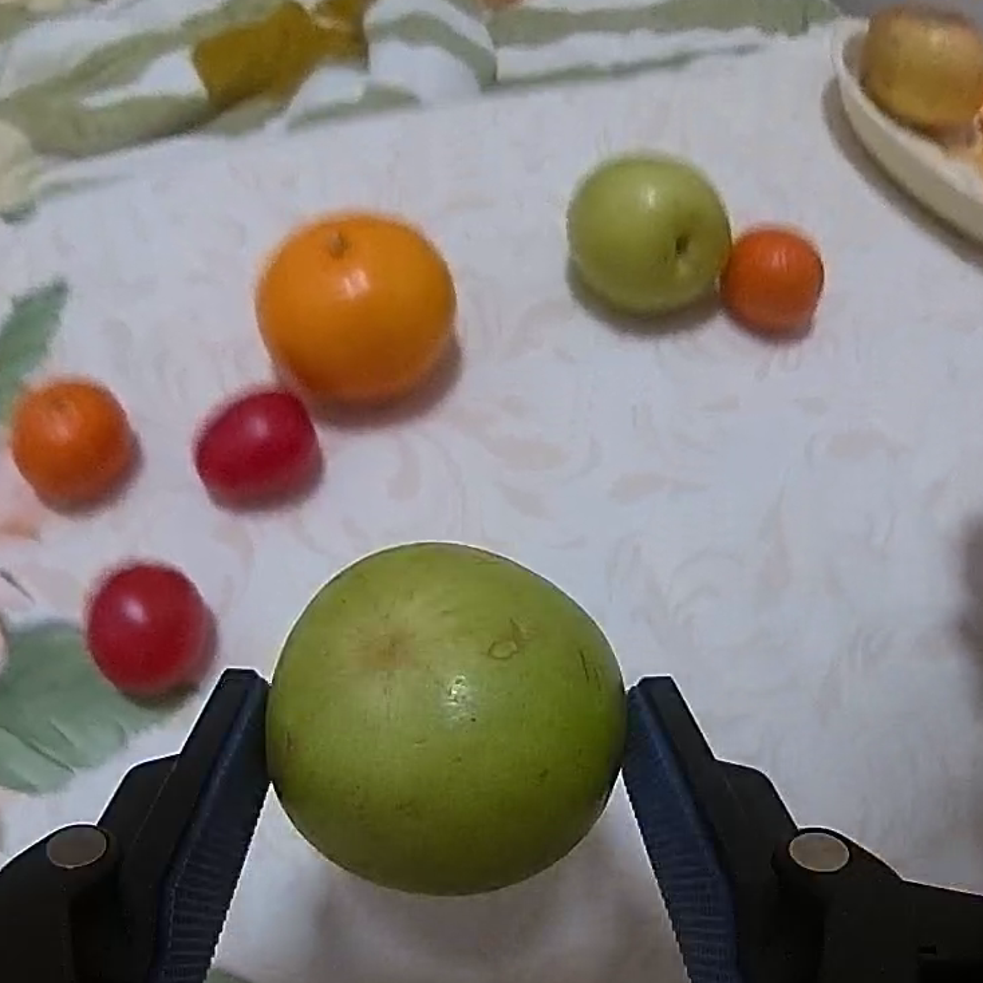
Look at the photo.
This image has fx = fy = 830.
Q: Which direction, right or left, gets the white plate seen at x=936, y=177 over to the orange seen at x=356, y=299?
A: left
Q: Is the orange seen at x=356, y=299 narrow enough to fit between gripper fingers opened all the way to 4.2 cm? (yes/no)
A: no
